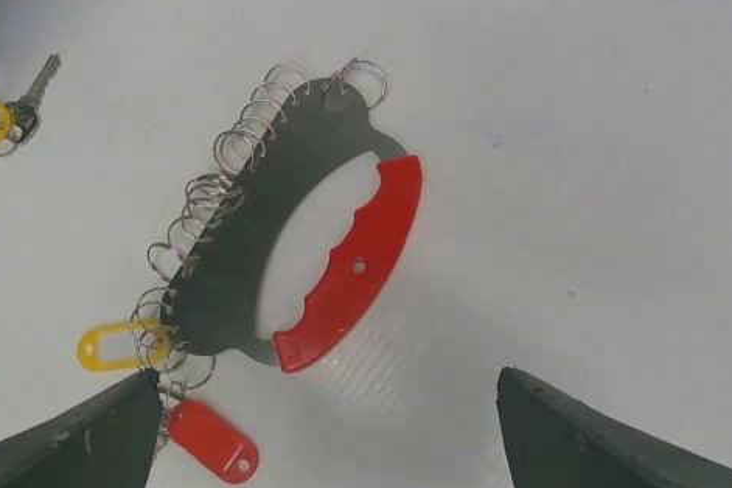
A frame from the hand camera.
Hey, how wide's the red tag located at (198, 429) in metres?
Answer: 0.022
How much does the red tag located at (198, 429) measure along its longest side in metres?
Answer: 0.048
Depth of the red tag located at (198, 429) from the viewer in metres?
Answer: 0.283
